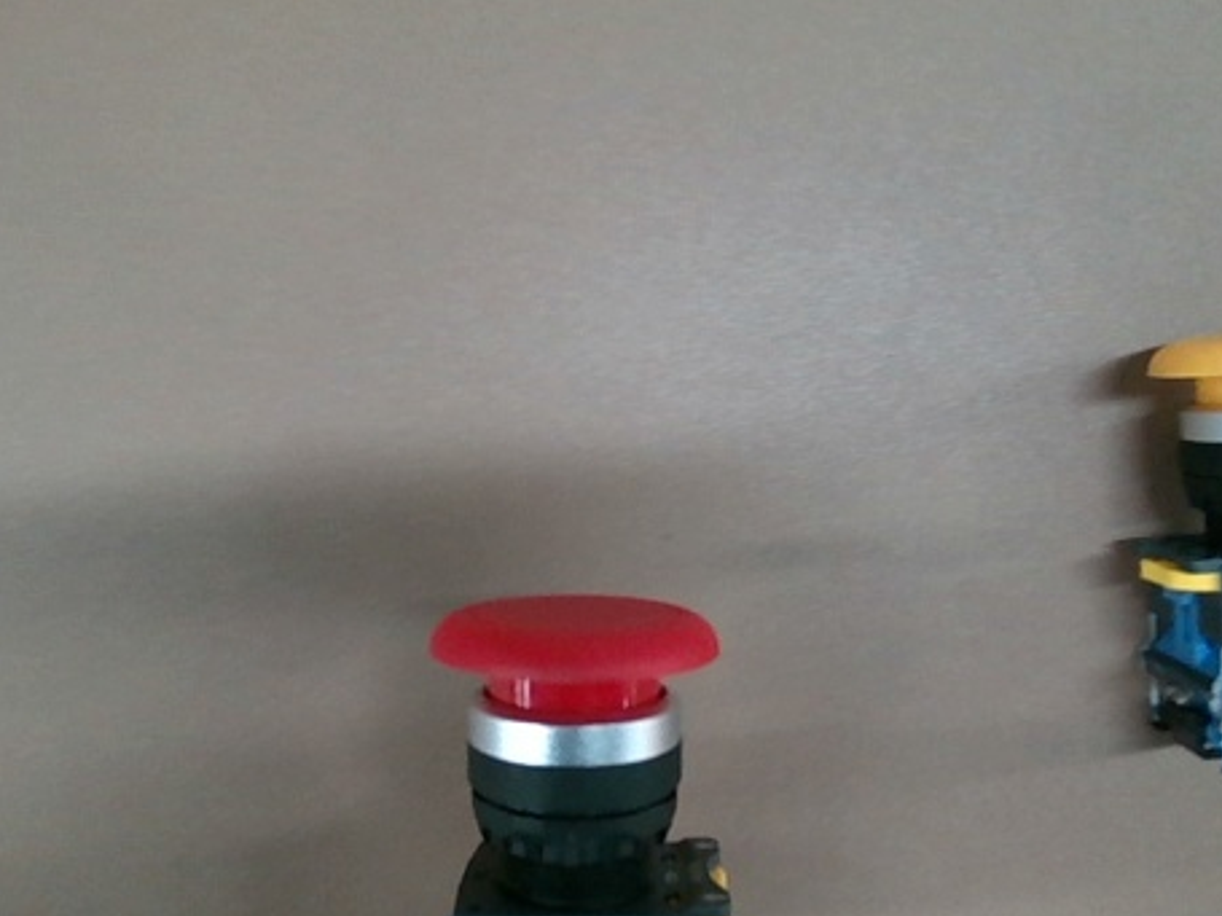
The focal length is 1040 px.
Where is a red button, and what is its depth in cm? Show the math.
Pixel: (568, 659)
Edge pixels: (439, 658), (713, 658)
Span in the image = 713 − 439 = 274 px
Physical span ≈ 3.7 cm
Distance from the camera = focal length × physical span / span in the image = 1040 × 3.7 / 274 = 14.0 cm
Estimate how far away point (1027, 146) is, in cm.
19.1
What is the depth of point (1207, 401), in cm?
18.1
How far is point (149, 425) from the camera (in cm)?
19.6
